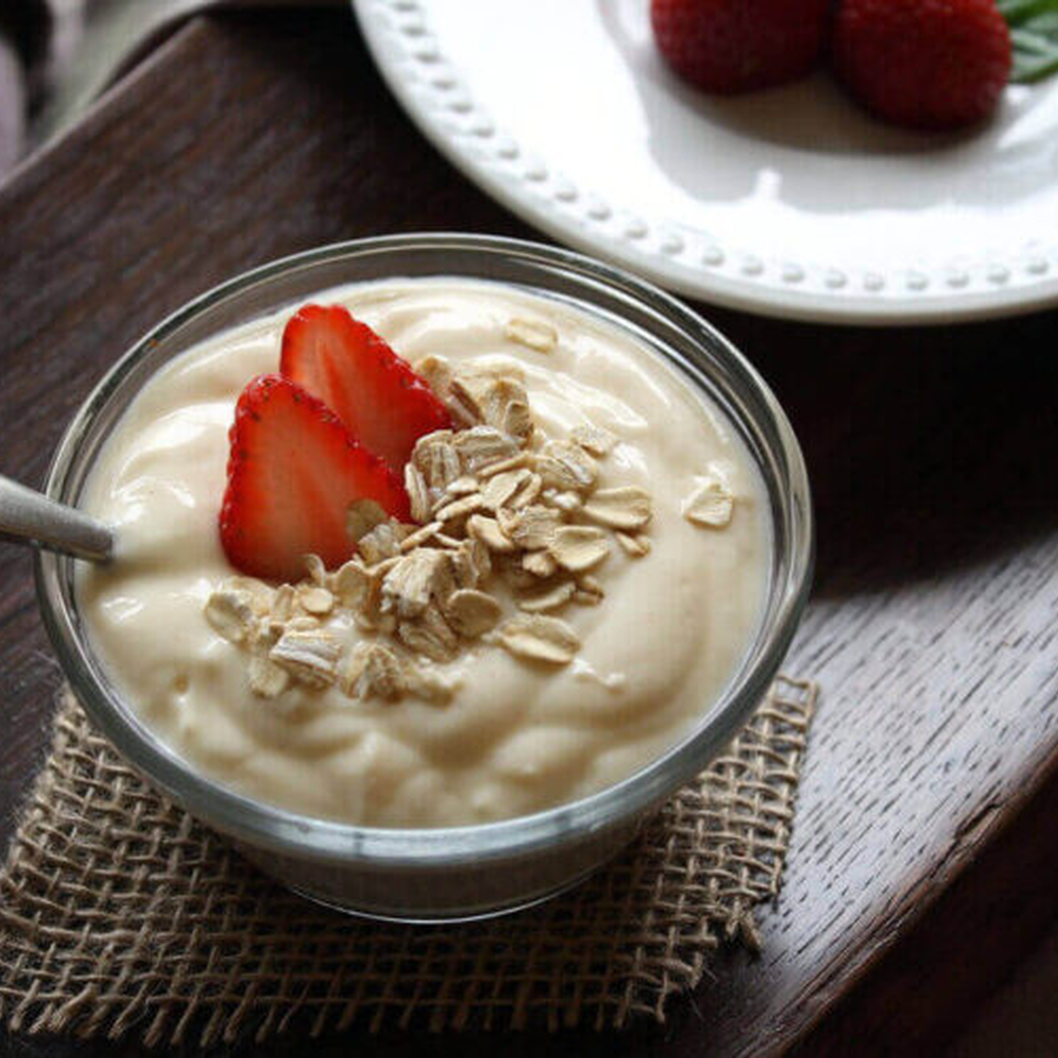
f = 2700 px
How broad is the glass bowl, in inches? No need to be exact. Number only. 4
How broad is the red fruit at 295,481, in inches? No need to be exact. Number only. 1
How broad is the yogurt, in inches? No need to be exact. Number only. 4
Using depth, how far is the burlap mat at 307,965 from the glass bowl at 487,845, in inches? No need to be exact. Number only. 2
Looking at this photo, what's the depth of the red fruit at 295,481, in inches? No need to be exact. Number only. 16
